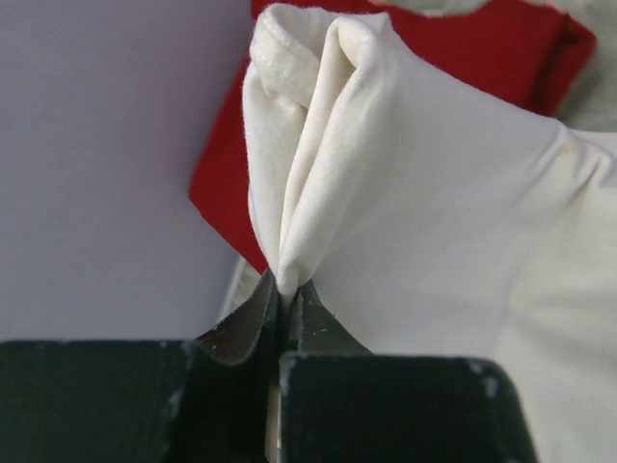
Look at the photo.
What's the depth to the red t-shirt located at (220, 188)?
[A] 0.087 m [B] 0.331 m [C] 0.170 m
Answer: [B] 0.331 m
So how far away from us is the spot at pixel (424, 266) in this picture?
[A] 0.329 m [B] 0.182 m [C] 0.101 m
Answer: [B] 0.182 m
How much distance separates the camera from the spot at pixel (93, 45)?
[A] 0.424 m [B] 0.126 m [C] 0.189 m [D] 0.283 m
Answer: [D] 0.283 m
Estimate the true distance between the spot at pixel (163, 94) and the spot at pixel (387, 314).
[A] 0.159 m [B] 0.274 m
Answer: [B] 0.274 m
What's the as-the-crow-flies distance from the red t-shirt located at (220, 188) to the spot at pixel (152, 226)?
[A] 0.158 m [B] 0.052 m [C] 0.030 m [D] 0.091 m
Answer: [D] 0.091 m
